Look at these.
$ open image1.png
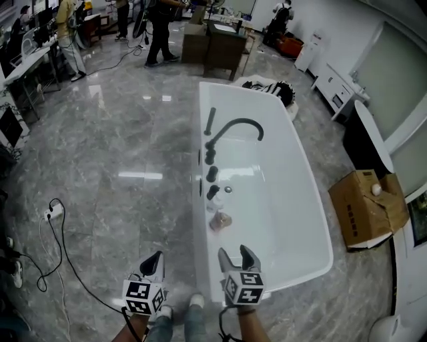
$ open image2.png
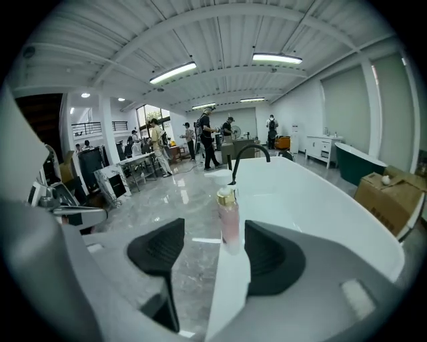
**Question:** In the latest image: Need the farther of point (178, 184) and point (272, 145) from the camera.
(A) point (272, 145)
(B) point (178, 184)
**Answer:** (A) point (272, 145)

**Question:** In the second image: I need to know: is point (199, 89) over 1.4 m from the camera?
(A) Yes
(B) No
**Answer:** (A) Yes

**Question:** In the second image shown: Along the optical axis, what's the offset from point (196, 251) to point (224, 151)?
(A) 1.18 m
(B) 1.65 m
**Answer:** (B) 1.65 m

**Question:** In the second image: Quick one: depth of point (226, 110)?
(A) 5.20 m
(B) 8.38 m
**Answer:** (A) 5.20 m

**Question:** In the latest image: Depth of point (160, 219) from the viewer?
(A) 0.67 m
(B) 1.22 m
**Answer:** (B) 1.22 m

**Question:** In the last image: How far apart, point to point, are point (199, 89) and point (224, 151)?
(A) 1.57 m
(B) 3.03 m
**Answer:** (B) 3.03 m

